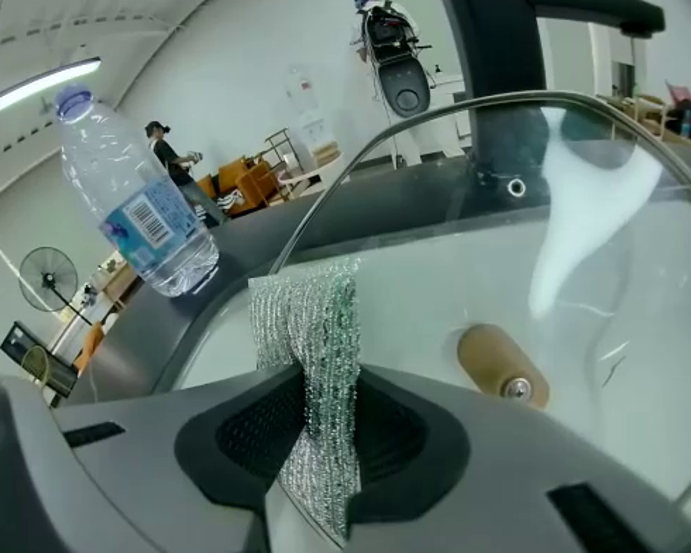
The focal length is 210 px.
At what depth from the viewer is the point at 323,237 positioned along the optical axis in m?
0.147

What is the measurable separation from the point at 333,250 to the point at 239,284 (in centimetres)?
7.6

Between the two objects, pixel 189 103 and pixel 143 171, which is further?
pixel 189 103

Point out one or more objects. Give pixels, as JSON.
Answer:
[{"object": "lid", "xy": [631, 244]}, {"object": "cloth", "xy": [310, 330]}]

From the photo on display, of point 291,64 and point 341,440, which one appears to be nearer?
point 341,440

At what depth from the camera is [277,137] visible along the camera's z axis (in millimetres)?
2165

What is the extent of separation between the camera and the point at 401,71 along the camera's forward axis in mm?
1092

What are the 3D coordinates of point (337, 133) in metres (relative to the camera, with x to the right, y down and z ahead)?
(-0.068, -1.639, 2.119)

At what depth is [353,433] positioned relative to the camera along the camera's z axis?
9.2 cm

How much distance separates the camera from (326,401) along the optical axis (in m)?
0.089

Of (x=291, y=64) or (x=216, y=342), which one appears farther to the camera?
(x=291, y=64)

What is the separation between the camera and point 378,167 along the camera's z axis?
2249 millimetres

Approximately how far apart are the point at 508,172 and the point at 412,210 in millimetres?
73

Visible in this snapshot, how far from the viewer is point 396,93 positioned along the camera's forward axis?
3.971 feet

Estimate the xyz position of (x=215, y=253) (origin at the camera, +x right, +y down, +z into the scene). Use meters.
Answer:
(-0.117, -0.020, 0.169)

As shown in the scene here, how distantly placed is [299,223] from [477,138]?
0.148 meters

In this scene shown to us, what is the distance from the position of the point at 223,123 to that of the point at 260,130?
54.0cm

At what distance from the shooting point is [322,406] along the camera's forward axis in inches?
3.54
